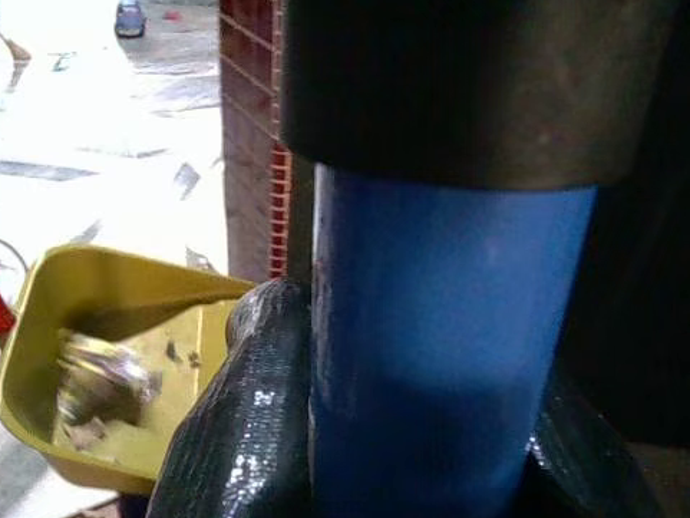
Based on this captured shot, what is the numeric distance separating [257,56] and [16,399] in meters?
0.426

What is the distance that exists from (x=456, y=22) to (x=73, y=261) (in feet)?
1.964

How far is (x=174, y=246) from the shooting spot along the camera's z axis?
4.293ft

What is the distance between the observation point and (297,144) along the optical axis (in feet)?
0.179

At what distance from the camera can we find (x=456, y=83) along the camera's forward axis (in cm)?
4.6

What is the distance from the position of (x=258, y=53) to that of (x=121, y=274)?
28.5 centimetres

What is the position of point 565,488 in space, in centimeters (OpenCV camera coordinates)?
(2.1, 2.2, 5.6)

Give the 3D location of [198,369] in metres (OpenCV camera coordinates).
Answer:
(-0.155, 0.116, 0.606)

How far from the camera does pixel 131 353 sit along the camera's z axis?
1.925 feet

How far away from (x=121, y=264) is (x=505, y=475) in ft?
1.971

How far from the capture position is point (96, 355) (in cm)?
56.0

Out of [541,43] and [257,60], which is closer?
[541,43]

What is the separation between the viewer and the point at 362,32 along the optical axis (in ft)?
0.154

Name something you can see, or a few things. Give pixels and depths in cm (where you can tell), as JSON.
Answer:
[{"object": "dustpan", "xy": [101, 388], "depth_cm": 54.8}, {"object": "broom handle", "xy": [446, 368]}]

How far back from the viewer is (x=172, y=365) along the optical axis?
601 millimetres

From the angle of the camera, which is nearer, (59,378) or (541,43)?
(541,43)

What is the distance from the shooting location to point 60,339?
56.2 cm
